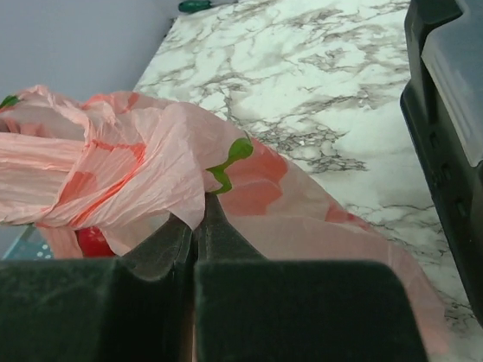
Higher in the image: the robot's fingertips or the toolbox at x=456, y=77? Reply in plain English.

In the image, the toolbox at x=456, y=77 appears higher than the robot's fingertips.

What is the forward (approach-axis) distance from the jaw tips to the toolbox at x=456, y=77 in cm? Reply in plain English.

4.1 cm in the pointing direction.

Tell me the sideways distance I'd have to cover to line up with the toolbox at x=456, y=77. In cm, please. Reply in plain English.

11.3 cm right, more or less.

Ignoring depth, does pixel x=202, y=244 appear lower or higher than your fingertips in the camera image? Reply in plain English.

In the camera image, pixel x=202, y=244 appears lower than the fingertips.

